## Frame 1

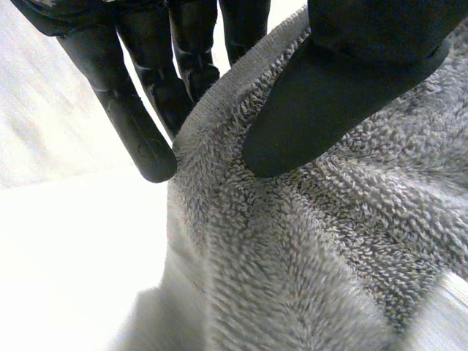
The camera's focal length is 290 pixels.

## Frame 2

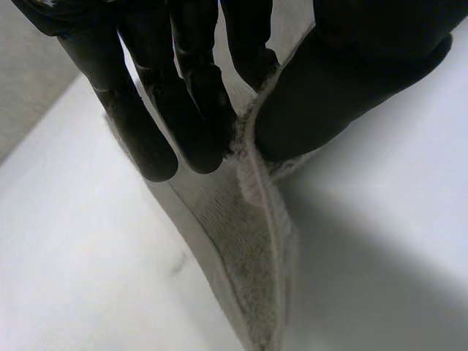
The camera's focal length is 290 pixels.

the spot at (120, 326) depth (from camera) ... 21.7cm
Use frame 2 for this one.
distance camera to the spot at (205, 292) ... 19.5cm
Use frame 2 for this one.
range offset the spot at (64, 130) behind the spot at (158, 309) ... 29.8cm
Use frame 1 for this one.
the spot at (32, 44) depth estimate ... 45.9cm
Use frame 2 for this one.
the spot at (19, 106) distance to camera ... 58.0cm
